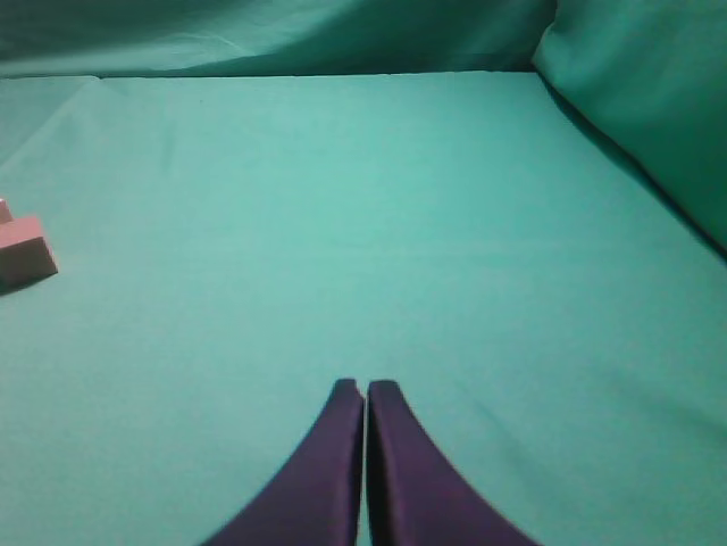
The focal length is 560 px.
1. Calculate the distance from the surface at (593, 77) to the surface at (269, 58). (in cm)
35.9 centimetres.
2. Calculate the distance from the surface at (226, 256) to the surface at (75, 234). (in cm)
10.9 centimetres.
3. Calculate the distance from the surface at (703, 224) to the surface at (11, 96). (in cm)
65.0 centimetres.
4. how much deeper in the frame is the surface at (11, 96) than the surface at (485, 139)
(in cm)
9.6 centimetres.
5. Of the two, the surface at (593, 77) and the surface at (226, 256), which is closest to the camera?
The surface at (226, 256).
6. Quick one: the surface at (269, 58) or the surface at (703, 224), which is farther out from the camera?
The surface at (269, 58).
